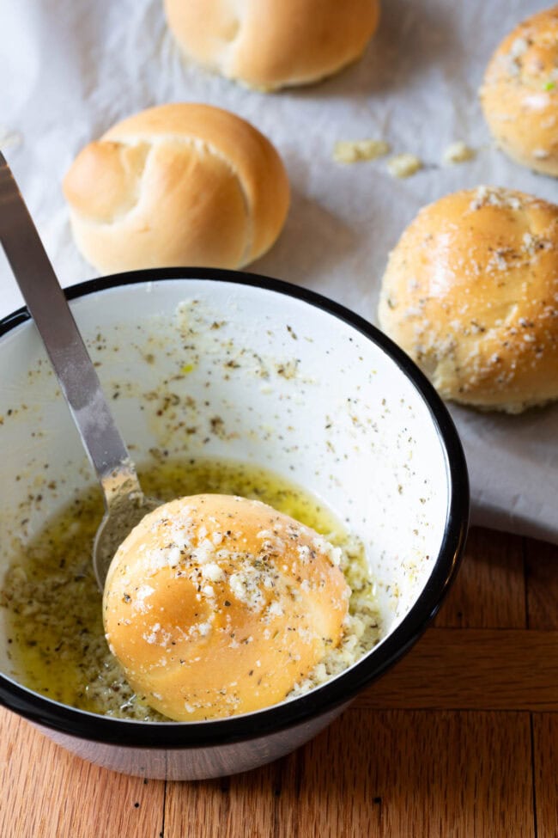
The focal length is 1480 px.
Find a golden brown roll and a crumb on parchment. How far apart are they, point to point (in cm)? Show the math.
Golden brown roll: at (221, 606), depth ≈ 39.3 cm
Crumb on parchment: at (360, 150), depth ≈ 56.5 cm
Difference across the image ≈ 15.9 cm
Depth difference = 56.5 − 39.3 = 17.2 cm
Distance = √(difference across the image² + depth difference²) = √(15.9² + 17.2²) = 23.4 cm
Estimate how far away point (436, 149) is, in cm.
56.9
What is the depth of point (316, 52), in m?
0.57
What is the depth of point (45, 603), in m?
0.43
